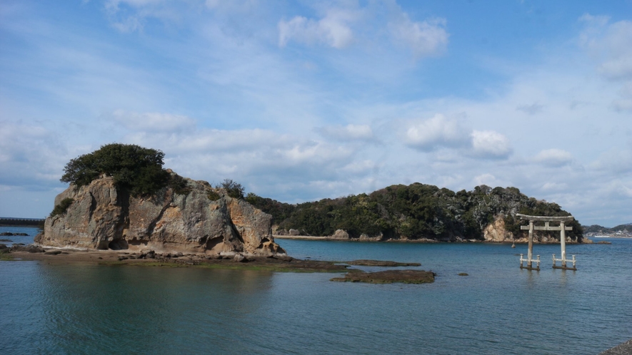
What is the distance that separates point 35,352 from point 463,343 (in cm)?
1521

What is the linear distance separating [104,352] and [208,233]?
3025cm

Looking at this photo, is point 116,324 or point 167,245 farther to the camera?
point 167,245

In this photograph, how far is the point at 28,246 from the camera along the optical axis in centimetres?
4541

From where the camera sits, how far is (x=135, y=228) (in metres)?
45.4

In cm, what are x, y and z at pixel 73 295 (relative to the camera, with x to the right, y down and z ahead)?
(-1278, 624, 2477)

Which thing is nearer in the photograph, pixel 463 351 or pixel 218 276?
pixel 463 351

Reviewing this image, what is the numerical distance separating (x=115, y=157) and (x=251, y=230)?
49.9 ft

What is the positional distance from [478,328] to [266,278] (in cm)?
1820

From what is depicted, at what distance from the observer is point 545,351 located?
1728cm

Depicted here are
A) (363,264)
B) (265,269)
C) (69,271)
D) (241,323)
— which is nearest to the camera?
(241,323)

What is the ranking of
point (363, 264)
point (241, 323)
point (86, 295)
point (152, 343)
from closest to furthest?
point (152, 343)
point (241, 323)
point (86, 295)
point (363, 264)

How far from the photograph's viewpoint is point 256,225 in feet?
157

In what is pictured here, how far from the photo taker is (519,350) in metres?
17.4

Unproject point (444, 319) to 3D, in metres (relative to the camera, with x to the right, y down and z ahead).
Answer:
(6.09, 6.74, 22.22)

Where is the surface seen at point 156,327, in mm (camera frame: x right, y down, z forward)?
(-6500, 6136, 19156)

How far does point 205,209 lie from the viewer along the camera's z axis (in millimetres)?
46125

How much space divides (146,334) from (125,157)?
105 feet

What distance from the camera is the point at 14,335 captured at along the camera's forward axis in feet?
56.2

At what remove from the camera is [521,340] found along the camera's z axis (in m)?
18.8

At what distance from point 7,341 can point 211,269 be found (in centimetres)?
2342

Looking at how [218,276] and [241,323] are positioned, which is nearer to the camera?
[241,323]

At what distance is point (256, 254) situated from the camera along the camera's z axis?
47281mm
